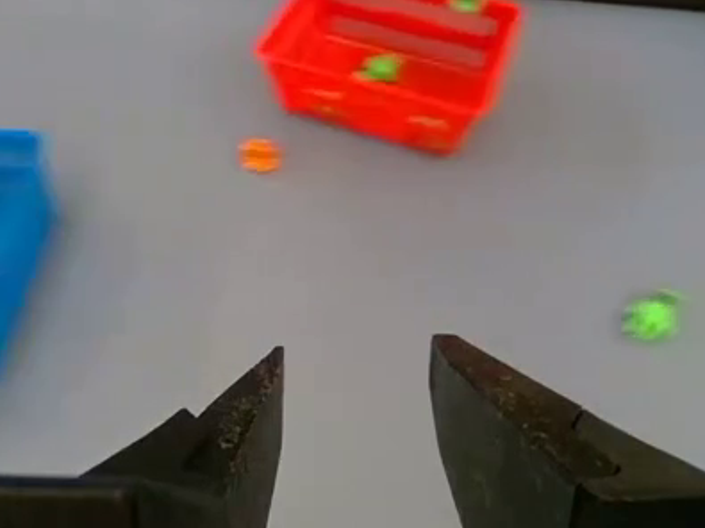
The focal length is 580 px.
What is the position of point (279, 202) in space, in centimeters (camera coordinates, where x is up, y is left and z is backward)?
(4.0, 4.8, -37.3)

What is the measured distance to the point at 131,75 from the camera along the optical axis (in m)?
0.43

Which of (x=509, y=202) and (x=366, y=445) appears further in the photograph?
(x=509, y=202)

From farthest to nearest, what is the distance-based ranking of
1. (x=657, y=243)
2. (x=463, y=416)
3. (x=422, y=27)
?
1. (x=422, y=27)
2. (x=657, y=243)
3. (x=463, y=416)

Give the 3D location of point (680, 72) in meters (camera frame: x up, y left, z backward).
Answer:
(0.141, -0.239, -0.448)

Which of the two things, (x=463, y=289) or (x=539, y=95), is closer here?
(x=463, y=289)

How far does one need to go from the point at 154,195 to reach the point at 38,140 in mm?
79

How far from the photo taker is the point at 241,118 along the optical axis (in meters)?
0.41

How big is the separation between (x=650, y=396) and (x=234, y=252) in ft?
0.80

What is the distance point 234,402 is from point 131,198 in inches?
12.87

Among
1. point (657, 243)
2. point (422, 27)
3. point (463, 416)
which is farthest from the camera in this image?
point (422, 27)

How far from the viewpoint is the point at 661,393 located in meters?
0.32

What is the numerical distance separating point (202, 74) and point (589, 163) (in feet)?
0.93

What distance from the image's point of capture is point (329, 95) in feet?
1.24

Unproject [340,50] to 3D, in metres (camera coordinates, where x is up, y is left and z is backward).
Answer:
(0.163, 0.011, -0.443)

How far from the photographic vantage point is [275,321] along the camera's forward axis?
1.081ft

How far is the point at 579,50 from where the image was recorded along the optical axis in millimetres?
456

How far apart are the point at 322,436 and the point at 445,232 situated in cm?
14.7

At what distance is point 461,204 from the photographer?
0.38 meters

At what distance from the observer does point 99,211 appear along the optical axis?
36.2cm

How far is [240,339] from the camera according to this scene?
0.32 m

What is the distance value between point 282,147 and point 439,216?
4.60 inches

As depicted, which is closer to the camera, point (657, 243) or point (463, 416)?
point (463, 416)
